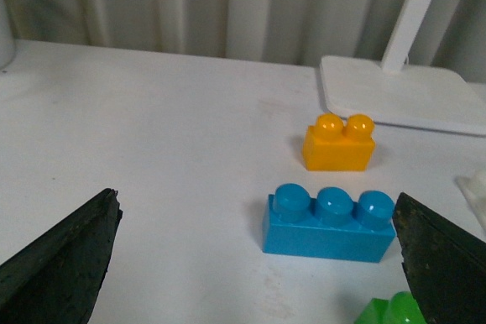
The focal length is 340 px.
After a 15 centimeters push forward along its pointing axis, is the end effector still shy of the yellow block @ [338, 143]? Answer: yes
Exercise: find the lateral displacement from the fingertips to the blue three-stud brick @ [326, 223]. I need it in cm. Answer: right by 6.9 centimeters
how far till the fingertips are even with the green brick @ [390, 319]
I need it in cm. Answer: 3.3 centimeters
With respect to the gripper, is the green brick @ [390, 319] located on the left or on the right? Answer: right
Is the target, the yellow block @ [338, 143], left or right of where the fingers are? Answer: right
With 7 centimeters more along my pointing direction, would I still be short of the blue three-stud brick @ [326, 223]? Answer: yes
Based on the hand-eye camera, up or down to aim at the green brick @ [390, 319]? Answer: down
